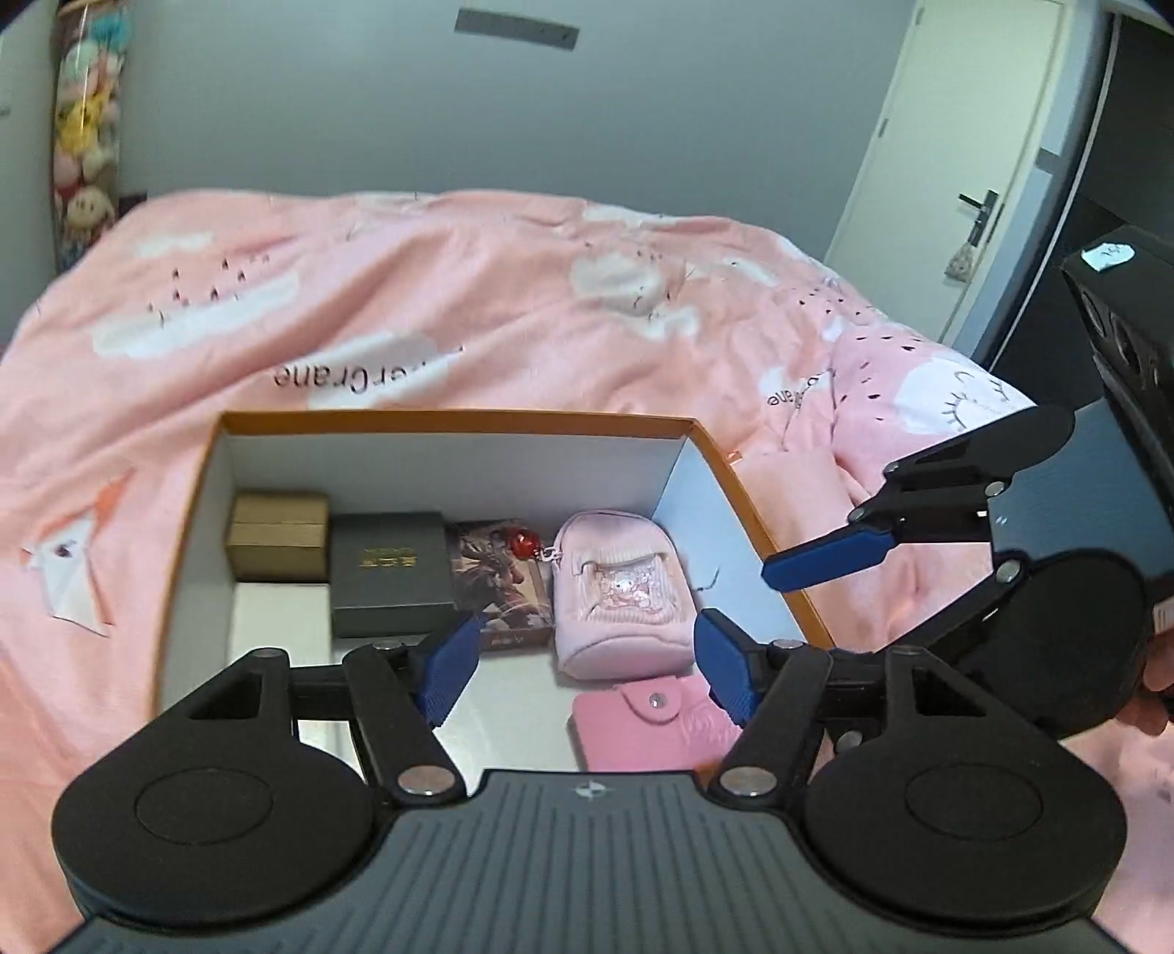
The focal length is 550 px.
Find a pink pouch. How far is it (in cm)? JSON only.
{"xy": [625, 610], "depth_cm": 30.9}
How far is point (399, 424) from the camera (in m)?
0.28
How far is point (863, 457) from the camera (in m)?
0.41
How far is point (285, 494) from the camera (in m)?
0.27
